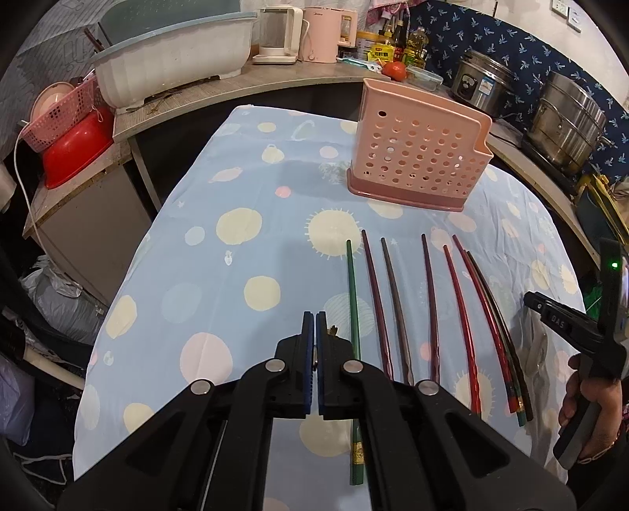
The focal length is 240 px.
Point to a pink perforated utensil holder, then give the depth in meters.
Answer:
(416,146), 0.245 meters

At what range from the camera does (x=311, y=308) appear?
21.6 centimetres

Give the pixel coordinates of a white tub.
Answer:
(173,58)

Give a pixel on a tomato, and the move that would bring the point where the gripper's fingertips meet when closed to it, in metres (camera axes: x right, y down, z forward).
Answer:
[394, 70], offset (0.300, -0.732, 0.551)

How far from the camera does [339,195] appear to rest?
1.005ft

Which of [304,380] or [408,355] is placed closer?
[304,380]

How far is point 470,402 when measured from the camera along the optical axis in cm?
16.6

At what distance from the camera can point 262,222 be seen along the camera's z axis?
0.873ft

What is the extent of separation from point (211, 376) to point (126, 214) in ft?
1.736

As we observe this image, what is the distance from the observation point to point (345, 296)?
226 millimetres

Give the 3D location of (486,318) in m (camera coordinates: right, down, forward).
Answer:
(0.196, 0.072, 0.220)

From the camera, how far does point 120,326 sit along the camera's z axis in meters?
0.172

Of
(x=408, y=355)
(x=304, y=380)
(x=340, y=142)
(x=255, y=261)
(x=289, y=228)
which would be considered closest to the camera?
(x=304, y=380)

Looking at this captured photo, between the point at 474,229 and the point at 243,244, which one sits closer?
the point at 243,244

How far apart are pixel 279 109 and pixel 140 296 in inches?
16.37

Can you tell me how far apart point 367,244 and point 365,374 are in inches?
7.95

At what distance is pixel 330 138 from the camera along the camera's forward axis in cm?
38.4

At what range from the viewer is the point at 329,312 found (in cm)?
21.5

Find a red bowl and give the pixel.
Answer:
[74, 153]

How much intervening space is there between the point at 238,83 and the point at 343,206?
42.1 cm

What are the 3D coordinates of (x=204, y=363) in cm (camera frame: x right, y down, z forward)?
(-9.2, 8.9, 17.2)
